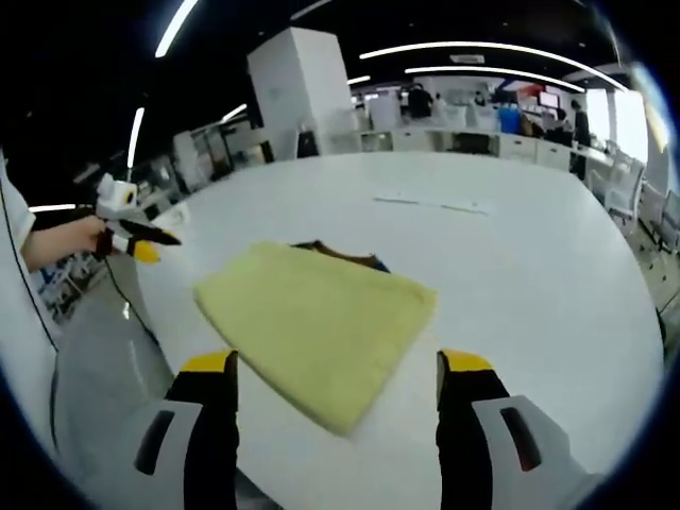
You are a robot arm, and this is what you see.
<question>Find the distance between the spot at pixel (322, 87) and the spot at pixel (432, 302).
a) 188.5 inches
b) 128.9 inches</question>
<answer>b</answer>
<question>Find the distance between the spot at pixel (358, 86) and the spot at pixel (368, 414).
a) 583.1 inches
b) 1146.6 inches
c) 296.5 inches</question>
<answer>c</answer>
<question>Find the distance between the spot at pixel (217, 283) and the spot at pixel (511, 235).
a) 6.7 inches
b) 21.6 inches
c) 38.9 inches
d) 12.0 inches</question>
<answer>b</answer>
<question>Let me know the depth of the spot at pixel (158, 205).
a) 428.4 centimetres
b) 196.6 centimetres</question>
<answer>a</answer>
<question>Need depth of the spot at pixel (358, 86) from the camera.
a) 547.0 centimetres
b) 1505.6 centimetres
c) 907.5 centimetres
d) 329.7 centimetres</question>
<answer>a</answer>
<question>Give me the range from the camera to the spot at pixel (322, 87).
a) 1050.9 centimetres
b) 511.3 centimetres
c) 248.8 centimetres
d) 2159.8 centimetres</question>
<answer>c</answer>
